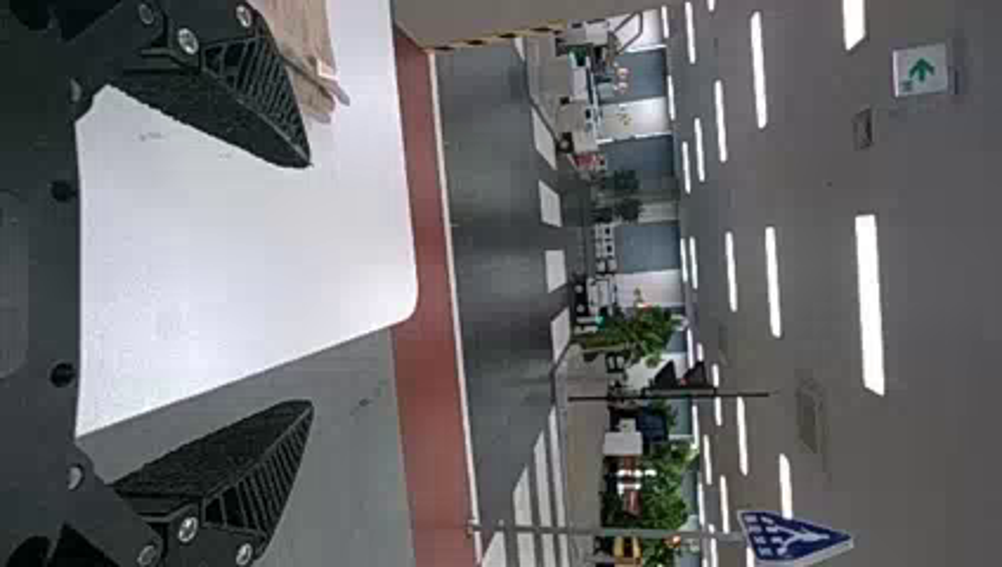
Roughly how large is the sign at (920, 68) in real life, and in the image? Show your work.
True size ≈ 22.0 cm
Opposite edges: (918, 48), (923, 93)
Size in pixels = √((923 - 918)² + (93 - 48)²) = 45 px
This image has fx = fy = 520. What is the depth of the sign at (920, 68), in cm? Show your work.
Distance = focal length · true size / size in pixels = 520 · 22.0 / 45 = 254.2 cm
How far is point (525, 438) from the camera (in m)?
4.784
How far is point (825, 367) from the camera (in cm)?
453.0
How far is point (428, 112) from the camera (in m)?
3.027
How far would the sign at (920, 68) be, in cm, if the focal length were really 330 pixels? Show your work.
Distance = focal length · true size / size in pixels = 330 · 22.0 / 45 = 161.3 cm
